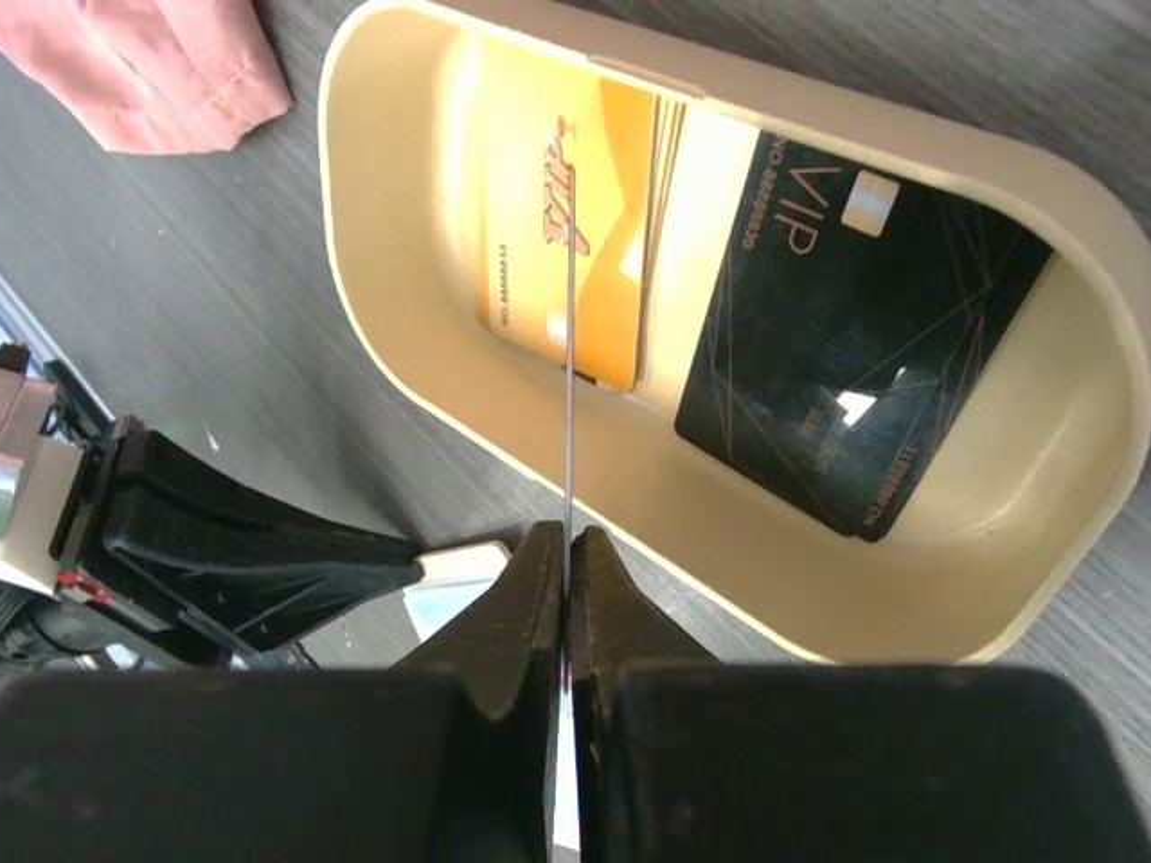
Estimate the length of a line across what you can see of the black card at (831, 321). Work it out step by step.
Real size ≈ 6.0 cm
Edges: (724, 259), (965, 399)
Size in the image = √((965 − 724)² + (399 − 259)²) = 279 px
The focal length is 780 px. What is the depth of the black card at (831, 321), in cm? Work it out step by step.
Depth = focal length × real size ÷ size in the image = 780 × 6.0 ÷ 279 = 16.8 cm
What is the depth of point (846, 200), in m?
0.155
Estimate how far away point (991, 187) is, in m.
0.105
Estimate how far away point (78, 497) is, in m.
0.278
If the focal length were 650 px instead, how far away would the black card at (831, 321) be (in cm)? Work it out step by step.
Depth = focal length × real size ÷ size in the image = 650 × 6.0 ÷ 279 = 14.0 cm
